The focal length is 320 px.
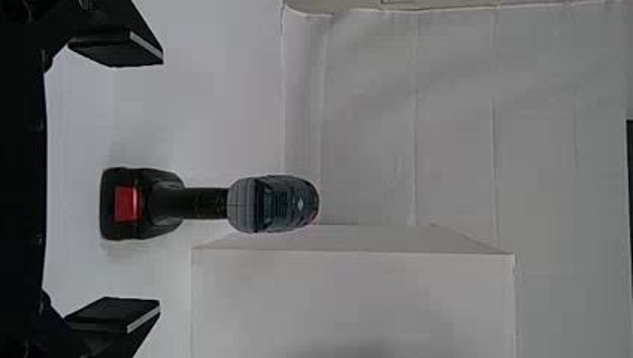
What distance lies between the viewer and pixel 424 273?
15.45 inches

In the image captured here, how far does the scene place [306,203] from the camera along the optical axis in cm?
28.8

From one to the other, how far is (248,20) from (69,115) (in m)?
0.521

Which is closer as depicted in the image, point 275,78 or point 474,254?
point 474,254

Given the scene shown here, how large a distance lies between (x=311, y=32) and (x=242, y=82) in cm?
50.3

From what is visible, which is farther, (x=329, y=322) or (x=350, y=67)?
(x=350, y=67)

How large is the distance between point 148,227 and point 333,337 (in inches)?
10.19

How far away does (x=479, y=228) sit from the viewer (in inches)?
37.20

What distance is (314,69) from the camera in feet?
3.349

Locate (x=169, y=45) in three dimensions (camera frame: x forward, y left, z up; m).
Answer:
(0.378, 0.173, 0.161)

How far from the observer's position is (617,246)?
90.8cm

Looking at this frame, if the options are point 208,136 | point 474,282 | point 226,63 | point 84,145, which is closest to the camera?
point 84,145

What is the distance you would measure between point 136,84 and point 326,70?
77.1 cm

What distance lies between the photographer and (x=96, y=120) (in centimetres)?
26.9

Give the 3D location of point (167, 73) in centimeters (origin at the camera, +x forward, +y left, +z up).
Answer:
(37.5, 17.3, 12.6)

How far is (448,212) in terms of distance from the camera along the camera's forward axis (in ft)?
3.140

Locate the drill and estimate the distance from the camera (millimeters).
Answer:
[272, 205], 236 millimeters

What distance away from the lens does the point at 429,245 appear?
0.447 metres
